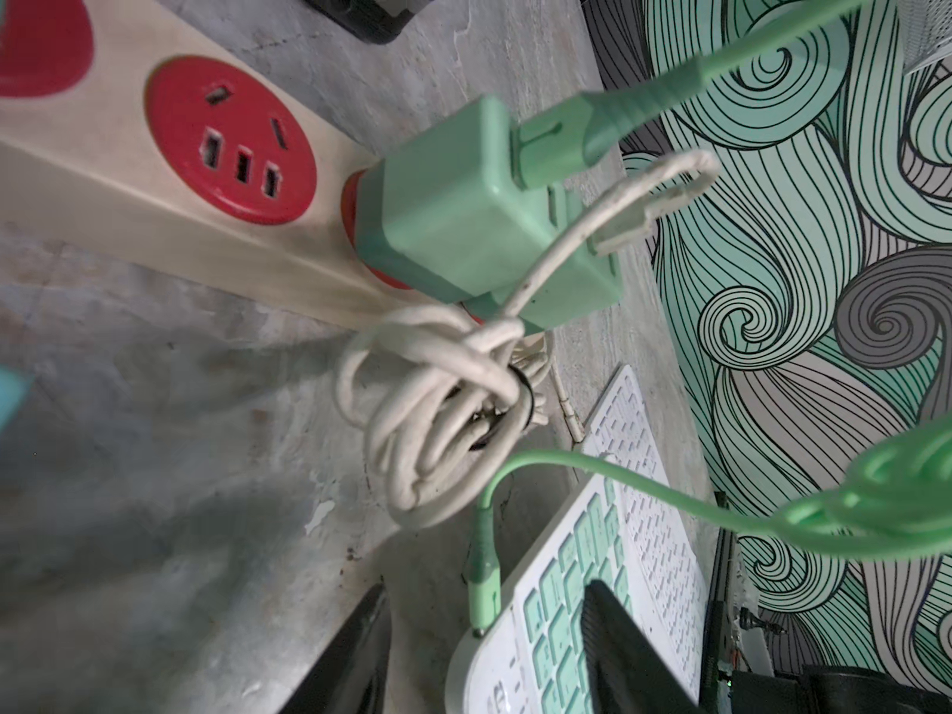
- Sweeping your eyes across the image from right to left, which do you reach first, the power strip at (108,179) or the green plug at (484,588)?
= the green plug
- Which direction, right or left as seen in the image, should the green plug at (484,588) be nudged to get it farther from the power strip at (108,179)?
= right
